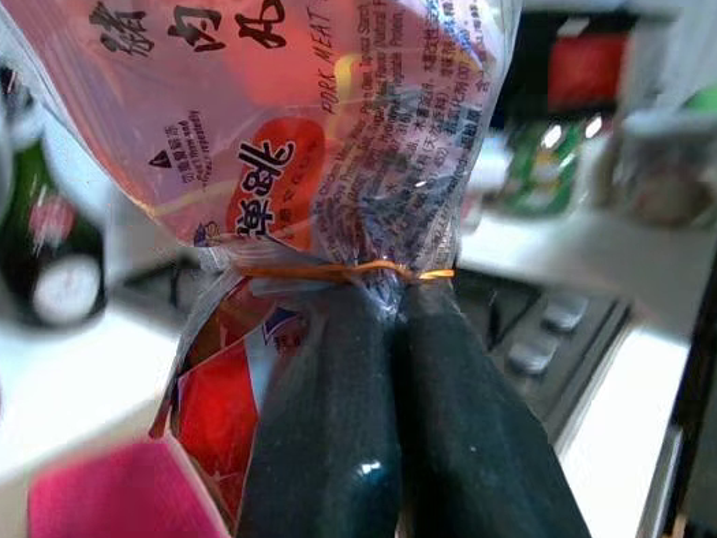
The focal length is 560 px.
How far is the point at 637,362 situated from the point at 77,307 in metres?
0.461

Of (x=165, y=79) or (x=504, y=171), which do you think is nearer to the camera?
(x=165, y=79)

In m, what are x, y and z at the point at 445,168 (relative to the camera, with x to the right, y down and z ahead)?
(0.014, -0.016, 0.092)

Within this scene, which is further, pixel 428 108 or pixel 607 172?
pixel 607 172

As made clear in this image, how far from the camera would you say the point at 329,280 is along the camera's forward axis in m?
0.095

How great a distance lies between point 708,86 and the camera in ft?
2.900

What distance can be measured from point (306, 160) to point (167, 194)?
2.7 centimetres

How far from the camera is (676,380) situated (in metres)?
0.418

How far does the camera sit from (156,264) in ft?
1.853

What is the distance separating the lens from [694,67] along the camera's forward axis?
0.887m

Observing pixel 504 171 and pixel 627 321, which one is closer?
pixel 627 321

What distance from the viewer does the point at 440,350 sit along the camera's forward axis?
70mm

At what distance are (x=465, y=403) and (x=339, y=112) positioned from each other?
4.9 cm

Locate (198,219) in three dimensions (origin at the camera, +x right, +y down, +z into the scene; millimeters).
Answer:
(-29, -9, 101)

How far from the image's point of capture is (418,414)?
0.065 m

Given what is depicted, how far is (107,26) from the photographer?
0.268ft

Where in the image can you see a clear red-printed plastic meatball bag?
(261, 124)

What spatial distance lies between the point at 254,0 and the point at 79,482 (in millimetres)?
251
